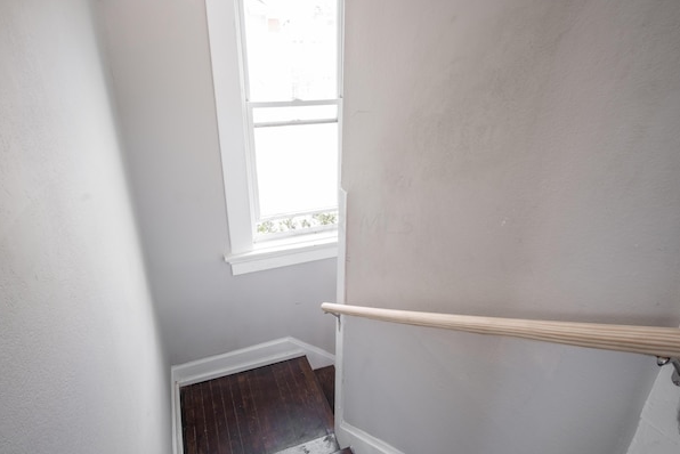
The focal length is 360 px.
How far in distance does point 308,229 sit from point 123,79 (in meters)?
1.36

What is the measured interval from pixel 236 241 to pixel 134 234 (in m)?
0.66

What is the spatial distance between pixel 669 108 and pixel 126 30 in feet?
6.44

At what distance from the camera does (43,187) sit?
0.70m

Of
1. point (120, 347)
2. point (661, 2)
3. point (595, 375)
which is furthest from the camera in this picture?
point (120, 347)

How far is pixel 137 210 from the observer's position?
1.86 metres

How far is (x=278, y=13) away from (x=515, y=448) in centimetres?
217

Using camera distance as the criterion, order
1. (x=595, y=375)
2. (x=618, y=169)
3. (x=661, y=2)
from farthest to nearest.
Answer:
(x=595, y=375) > (x=618, y=169) > (x=661, y=2)

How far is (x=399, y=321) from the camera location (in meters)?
1.04

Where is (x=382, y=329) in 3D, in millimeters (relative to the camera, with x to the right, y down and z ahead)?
(160, 380, 1341)

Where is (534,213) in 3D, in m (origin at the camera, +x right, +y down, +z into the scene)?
(0.38, -0.03, 0.70)

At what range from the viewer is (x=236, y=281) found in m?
2.33

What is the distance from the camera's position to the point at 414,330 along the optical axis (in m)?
1.15

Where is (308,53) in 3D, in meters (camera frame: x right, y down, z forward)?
(-0.19, -1.03, 2.11)

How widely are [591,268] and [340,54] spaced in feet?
6.49

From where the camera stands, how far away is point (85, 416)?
77 cm

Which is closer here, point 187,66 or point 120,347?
point 120,347

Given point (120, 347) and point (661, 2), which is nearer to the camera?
point (661, 2)

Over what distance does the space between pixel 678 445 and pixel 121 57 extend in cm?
218

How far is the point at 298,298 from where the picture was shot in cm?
260

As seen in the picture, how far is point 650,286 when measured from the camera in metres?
0.55

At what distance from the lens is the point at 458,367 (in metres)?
0.99

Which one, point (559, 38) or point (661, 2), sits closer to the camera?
point (661, 2)
